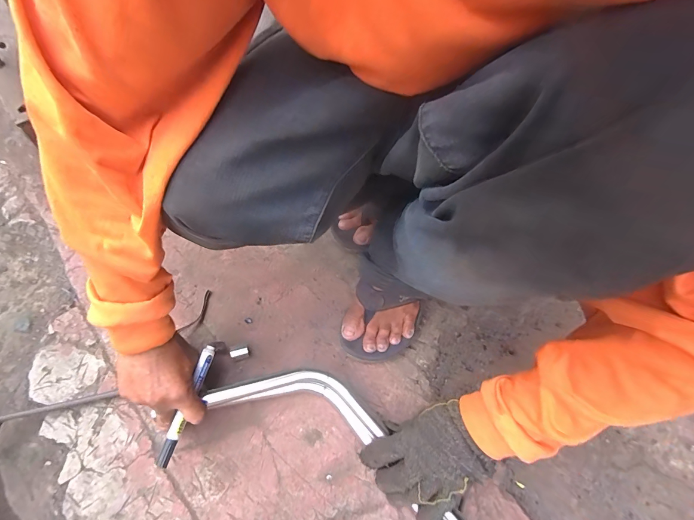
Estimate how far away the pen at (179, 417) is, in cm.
40.3
